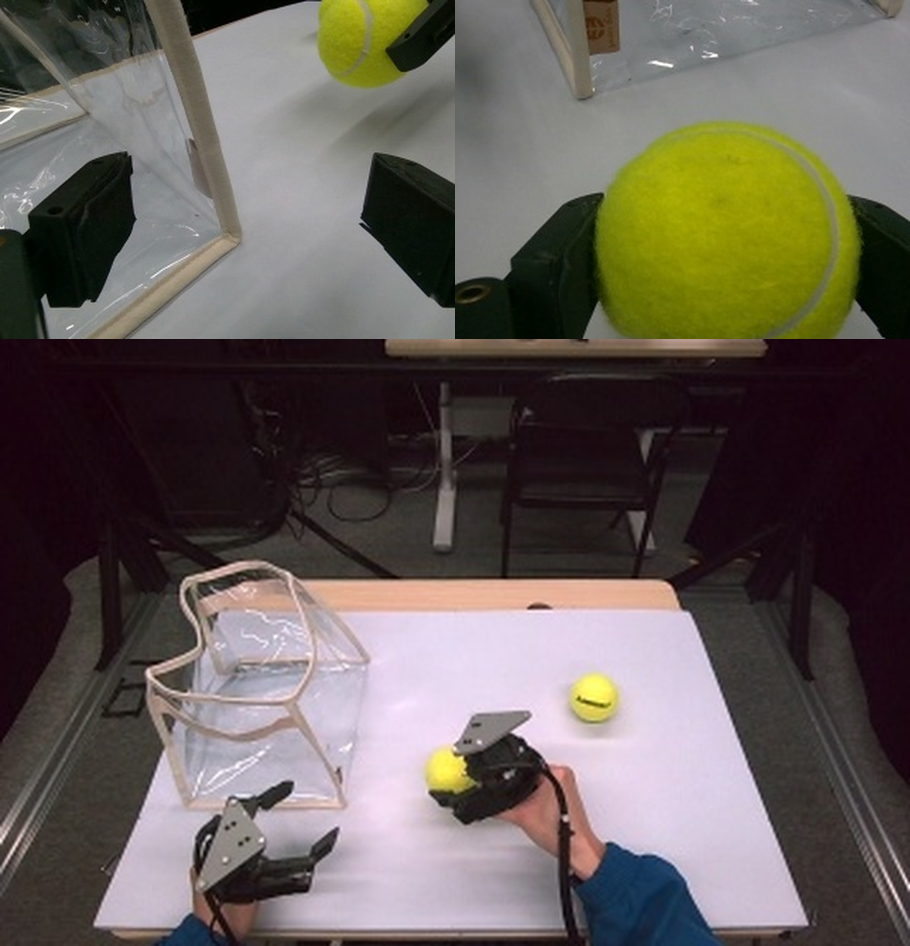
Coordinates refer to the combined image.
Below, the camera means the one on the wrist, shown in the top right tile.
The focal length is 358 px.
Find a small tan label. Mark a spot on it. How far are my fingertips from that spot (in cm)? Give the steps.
Where the fingertips would meet: pixel (719, 217), depth ≈ 11.2 cm
Small tan label: pixel (601, 25), depth ≈ 18.3 cm
Ahead = object depth - fingertip depth = 18.3 - 11.2 = 7.1 cm
Right of the fingertips ≈ -5.5 cm
Down from the fingertips ≈ -9.5 cm
Straight-line distance = sqrt(ahead^2 + right^2 + down^2) = sqrt(7.1^2 + (-5.5)^2 + (-9.5)^2) = 13.1 cm
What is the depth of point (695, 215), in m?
0.074
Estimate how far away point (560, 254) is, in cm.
6.8
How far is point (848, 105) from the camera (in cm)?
22.5
